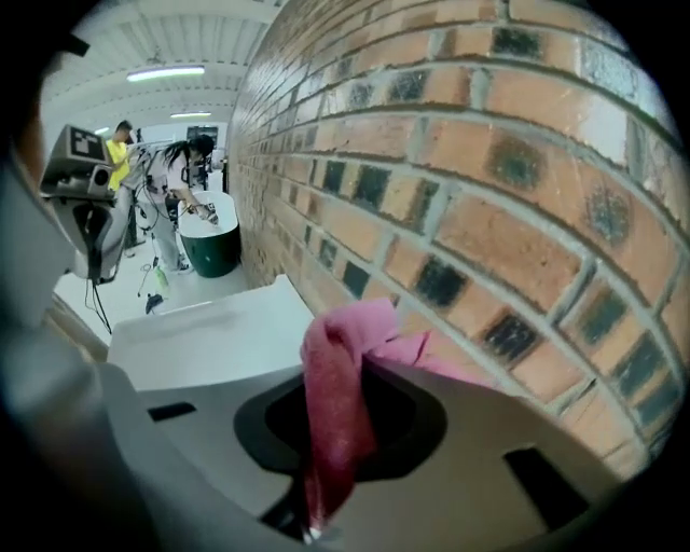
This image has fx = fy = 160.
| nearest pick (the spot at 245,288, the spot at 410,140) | The spot at 410,140. |
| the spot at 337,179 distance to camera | 0.214 m. |
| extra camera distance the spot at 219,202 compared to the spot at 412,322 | 1.439 m. |
